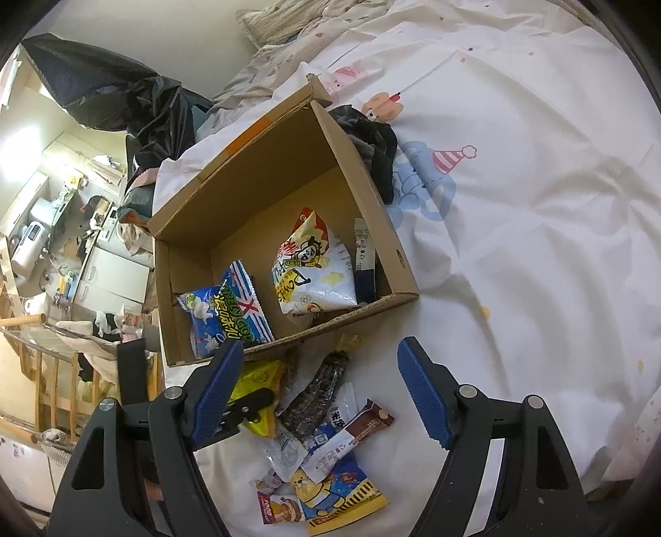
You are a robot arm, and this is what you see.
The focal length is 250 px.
> What's the z-distance of the sheet at (517, 186) from the camera, in inches? Reply in plain English.
The camera is 6.6 inches from the sheet at (517, 186).
> What's the depth of the point at (312, 447) in this frame, in inches? Reply in plain English.
Approximately 7.1 inches.
> What is the direct line distance between the point at (522, 308) and the point at (134, 163), in inches? Reply in plain English.
Straight line: 37.6 inches.
